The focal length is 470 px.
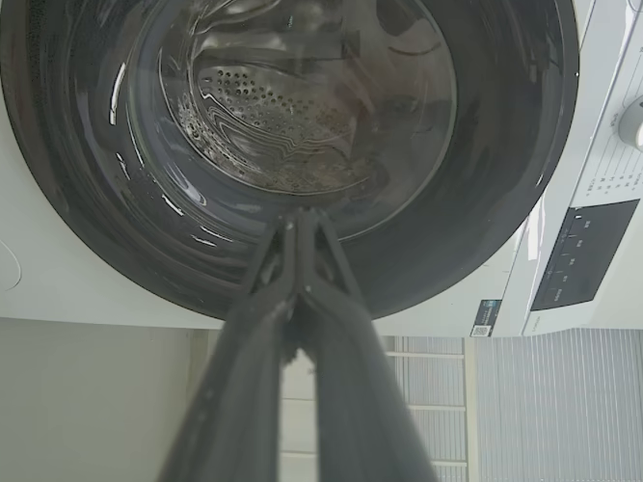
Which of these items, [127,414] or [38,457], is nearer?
[38,457]

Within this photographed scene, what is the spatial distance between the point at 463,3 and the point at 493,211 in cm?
19.4

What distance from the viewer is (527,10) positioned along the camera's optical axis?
1.122ft

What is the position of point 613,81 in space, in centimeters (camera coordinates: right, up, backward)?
(26.1, 14.2, -41.5)

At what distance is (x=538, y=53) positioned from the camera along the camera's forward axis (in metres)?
0.36

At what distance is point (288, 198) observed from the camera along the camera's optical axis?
552 millimetres

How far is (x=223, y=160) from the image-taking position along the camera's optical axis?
0.53 metres

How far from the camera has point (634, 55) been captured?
0.40 meters

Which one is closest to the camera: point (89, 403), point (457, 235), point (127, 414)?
point (457, 235)

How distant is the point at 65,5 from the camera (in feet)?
1.14

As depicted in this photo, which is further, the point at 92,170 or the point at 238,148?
the point at 238,148

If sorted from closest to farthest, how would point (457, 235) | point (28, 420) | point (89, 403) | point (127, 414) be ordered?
point (457, 235) < point (28, 420) < point (89, 403) < point (127, 414)

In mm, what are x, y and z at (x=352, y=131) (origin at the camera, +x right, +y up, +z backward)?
(32, 115, -492)

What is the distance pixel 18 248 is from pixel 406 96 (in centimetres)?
47.7

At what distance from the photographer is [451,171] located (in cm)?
45.3

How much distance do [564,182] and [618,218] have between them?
3.73 inches

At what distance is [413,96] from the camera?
450 mm

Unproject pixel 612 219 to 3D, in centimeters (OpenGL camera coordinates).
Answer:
(31.7, 2.4, -52.2)

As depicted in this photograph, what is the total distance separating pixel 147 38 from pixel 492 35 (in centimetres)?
29.9

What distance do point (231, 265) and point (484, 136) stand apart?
0.29m

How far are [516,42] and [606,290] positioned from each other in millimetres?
386

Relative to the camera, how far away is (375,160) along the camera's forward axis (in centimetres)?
50.1

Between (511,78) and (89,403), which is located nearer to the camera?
(511,78)
